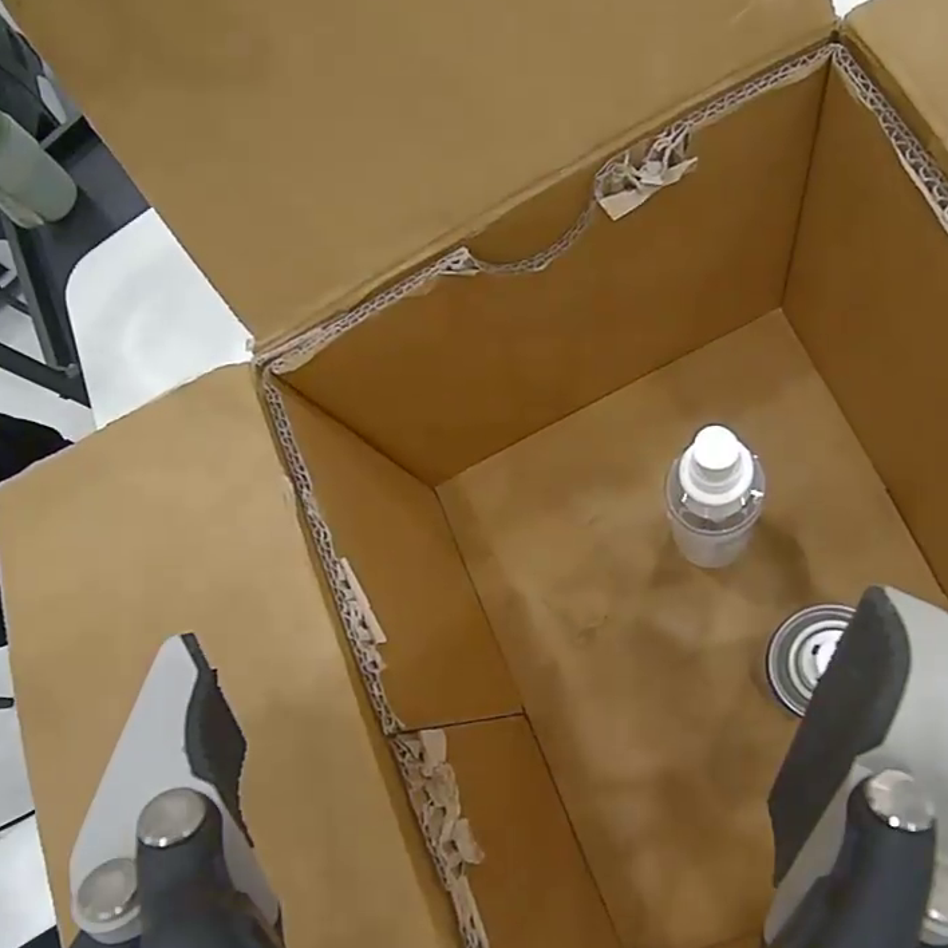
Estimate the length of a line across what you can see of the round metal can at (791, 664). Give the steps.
Real size: about 4.2 cm
Edges: (774, 699), (823, 604)
Apparent size = sqrt((823 - 774)^2 + (699 - 604)^2) = 107 px
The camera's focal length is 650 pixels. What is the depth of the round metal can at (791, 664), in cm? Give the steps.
Distance from the camera = focal length * real size / apparent size = 650 * 4.2 / 107 = 25.5 cm
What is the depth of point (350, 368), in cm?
26.7
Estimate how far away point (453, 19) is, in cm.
19.0
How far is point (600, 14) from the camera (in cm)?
19.5
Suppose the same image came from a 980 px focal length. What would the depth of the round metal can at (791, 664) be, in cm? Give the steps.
Distance from the camera = focal length * real size / apparent size = 980 * 4.2 / 107 = 38.5 cm
